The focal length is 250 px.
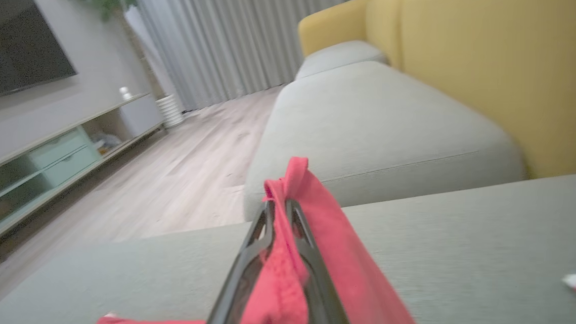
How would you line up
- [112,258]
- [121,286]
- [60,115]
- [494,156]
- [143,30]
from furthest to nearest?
[143,30]
[60,115]
[494,156]
[112,258]
[121,286]

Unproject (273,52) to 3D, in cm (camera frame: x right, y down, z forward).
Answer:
(-19.0, -143.5, 342.0)

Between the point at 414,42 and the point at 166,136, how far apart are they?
8.598 feet

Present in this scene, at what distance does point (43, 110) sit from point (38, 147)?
616 mm

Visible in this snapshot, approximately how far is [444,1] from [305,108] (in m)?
0.51

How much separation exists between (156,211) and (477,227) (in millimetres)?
1409

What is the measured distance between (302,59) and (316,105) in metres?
2.82

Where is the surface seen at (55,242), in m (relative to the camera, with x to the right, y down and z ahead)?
(-1.361, 0.465, 1.322)

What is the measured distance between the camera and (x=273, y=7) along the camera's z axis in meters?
3.19

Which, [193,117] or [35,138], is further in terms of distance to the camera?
[193,117]

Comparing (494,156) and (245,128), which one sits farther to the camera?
(245,128)

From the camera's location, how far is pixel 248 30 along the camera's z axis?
333.2 centimetres

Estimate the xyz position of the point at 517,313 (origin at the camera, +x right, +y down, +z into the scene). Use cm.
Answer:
(17.0, 11.1, 17.2)

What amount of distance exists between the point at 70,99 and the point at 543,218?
3.10 m

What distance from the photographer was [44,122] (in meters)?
1.99

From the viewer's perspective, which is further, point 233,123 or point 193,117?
point 193,117

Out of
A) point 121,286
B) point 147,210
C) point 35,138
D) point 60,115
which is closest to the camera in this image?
point 121,286

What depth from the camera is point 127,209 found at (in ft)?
4.71

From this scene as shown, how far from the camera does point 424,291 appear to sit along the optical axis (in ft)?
0.67

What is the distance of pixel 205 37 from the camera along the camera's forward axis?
342.6 centimetres

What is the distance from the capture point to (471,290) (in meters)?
0.20

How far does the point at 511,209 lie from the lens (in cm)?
27.5

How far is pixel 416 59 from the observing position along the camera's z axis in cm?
110.4
